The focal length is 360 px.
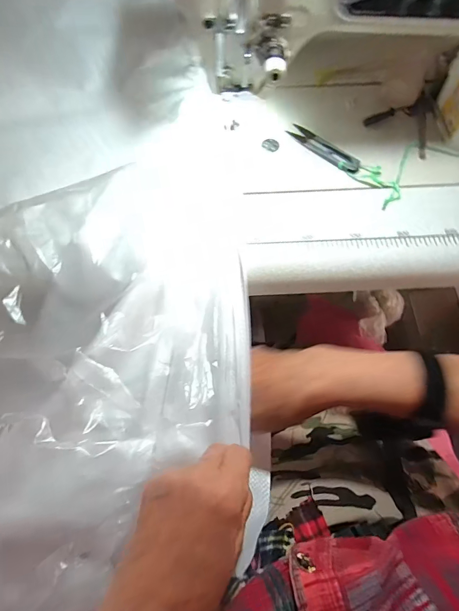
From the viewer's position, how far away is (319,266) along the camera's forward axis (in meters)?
0.360

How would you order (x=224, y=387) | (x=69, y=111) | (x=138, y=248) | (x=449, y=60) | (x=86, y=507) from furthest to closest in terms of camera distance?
(x=449, y=60)
(x=69, y=111)
(x=138, y=248)
(x=224, y=387)
(x=86, y=507)

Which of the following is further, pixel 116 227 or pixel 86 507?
pixel 116 227

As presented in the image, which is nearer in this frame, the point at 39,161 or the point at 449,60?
the point at 39,161

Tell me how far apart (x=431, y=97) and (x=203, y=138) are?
0.282 metres

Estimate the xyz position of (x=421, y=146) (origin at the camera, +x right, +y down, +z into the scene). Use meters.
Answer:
(0.216, -0.179, 0.404)

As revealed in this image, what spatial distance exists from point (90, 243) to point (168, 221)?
76 mm

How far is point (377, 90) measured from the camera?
0.436 m

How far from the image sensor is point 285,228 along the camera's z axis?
0.368 metres

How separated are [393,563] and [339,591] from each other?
0.042 meters

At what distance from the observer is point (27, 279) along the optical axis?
0.338 m

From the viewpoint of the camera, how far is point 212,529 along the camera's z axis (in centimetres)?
21.0

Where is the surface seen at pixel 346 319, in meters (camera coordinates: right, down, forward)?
(0.176, 0.021, 0.543)

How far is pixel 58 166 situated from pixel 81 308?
140 mm

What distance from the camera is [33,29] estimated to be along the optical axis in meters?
0.375

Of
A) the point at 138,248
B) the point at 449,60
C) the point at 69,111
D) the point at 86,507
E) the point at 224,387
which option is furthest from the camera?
the point at 449,60

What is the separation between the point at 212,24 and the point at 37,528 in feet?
1.291

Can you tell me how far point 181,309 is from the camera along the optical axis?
0.315 m

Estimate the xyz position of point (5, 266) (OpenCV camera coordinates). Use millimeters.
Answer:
(-209, -37, 334)

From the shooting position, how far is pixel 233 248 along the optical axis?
350mm

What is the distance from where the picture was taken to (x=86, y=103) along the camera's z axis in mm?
386

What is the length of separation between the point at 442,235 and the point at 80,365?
359 millimetres

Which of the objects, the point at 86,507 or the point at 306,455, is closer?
the point at 86,507
